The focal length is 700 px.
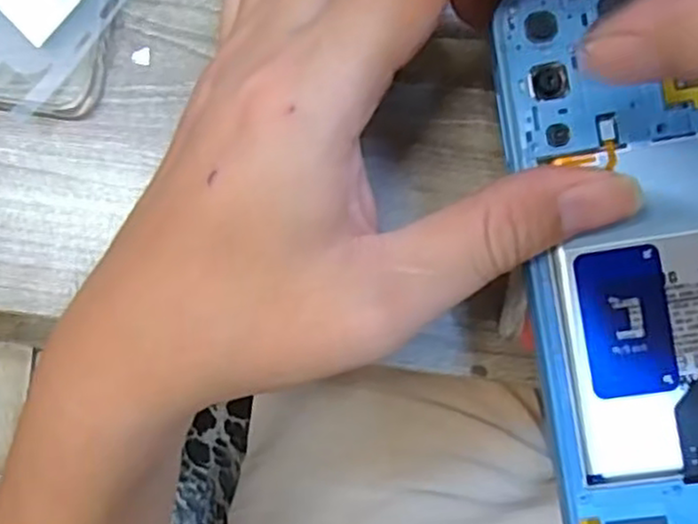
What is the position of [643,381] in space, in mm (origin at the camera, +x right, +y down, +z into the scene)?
(76, 32, 193)

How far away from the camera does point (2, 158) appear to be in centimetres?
23.7

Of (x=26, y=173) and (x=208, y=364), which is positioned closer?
(x=208, y=364)

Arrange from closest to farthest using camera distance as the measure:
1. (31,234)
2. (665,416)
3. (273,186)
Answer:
(273,186)
(665,416)
(31,234)

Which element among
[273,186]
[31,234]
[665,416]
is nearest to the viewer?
[273,186]

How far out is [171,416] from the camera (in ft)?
0.611

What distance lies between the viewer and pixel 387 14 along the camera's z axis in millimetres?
164

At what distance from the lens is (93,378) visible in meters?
0.186

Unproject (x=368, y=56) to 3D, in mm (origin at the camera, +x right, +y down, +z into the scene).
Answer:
(4, -47, 163)

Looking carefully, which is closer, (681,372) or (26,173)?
(681,372)

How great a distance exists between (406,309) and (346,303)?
0.049 ft

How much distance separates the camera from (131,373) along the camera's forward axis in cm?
18.5

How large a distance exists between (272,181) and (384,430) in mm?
242

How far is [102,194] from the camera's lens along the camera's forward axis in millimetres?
239

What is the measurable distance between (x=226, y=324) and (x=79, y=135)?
0.352ft

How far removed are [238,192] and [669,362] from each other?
12.1 centimetres

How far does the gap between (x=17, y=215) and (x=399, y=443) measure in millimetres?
229

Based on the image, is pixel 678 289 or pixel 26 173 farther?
pixel 26 173

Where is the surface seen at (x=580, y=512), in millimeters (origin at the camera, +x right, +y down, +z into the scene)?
(60, 67, 193)

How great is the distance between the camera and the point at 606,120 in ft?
0.646

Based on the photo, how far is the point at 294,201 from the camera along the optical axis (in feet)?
0.539

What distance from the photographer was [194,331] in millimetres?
180

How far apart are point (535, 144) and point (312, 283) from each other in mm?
74
